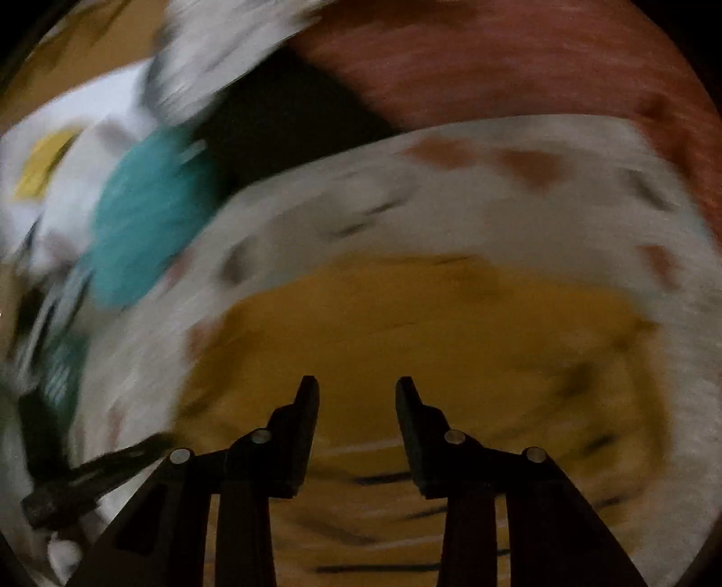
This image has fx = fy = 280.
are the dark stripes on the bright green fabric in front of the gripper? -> The fabric with the dark stripes is mustard yellow, not bright green.
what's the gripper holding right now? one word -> nothing
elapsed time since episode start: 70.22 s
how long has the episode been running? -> It's been running for 70.22 s.
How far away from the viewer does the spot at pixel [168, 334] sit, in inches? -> 14.8
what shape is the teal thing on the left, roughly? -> rounded, roughly oval
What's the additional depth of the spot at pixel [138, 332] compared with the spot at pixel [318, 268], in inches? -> 5.2
